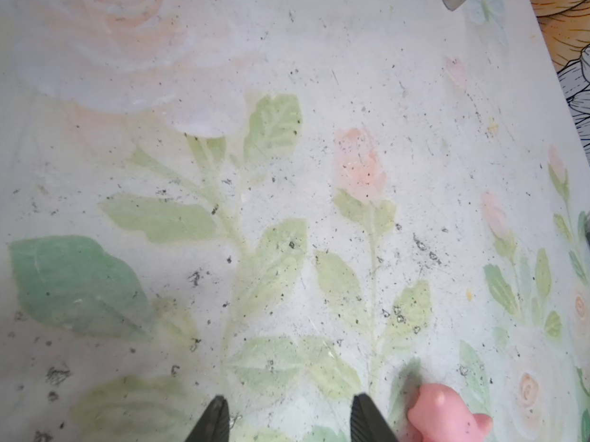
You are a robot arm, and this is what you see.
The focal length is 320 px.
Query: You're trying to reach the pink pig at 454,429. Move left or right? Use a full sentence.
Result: The side of the gripper that the pink pig at 454,429 is on is the right.
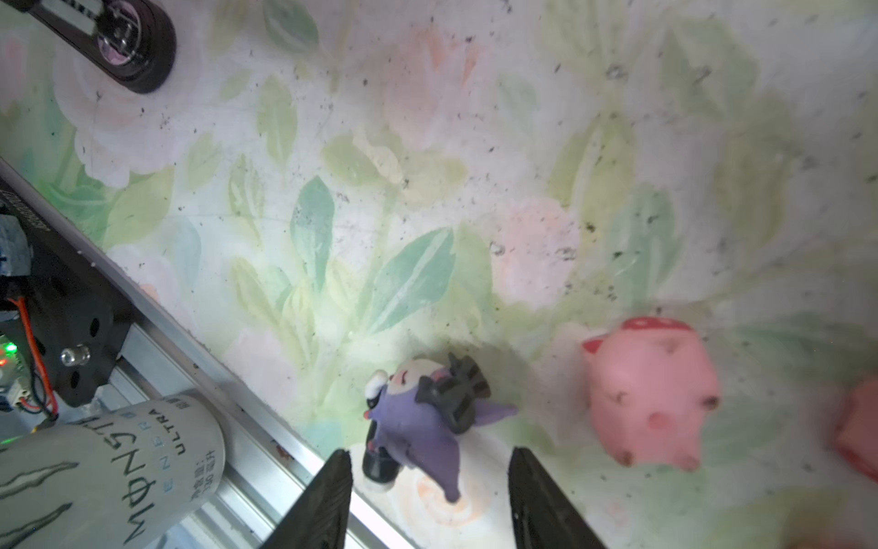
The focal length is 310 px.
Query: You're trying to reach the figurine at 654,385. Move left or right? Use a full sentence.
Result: The side of the gripper that the figurine at 654,385 is on is the right.
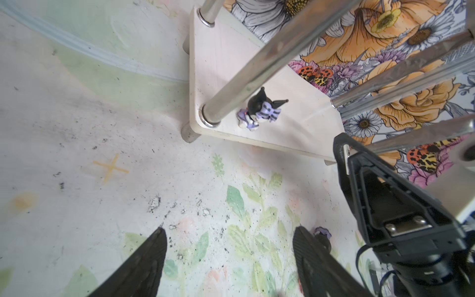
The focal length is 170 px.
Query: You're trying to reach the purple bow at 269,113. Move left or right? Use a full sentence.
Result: The side of the gripper that the purple bow at 269,113 is on is the right.
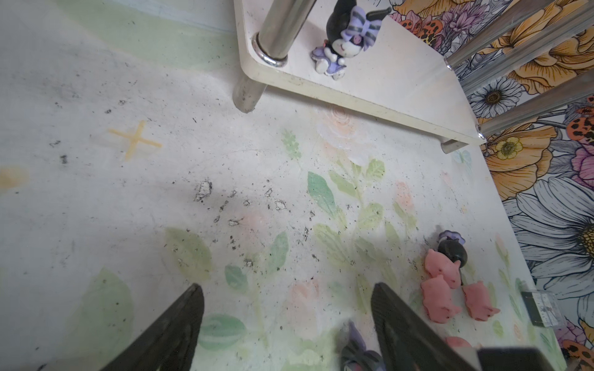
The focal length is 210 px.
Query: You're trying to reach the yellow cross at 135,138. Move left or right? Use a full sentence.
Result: The side of the gripper that the yellow cross at 135,138 is on is the left.
